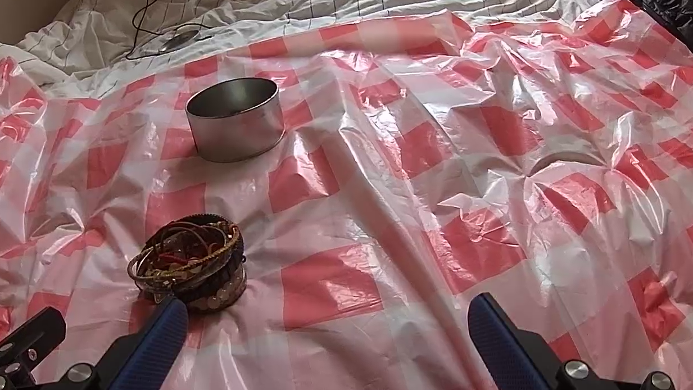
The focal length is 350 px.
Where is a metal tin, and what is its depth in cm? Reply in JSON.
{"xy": [236, 122], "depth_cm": 30.6}
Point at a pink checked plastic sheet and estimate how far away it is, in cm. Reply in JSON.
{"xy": [577, 173], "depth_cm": 24.8}
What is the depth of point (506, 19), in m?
0.572
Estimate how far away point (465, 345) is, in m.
0.165
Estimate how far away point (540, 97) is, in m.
0.326
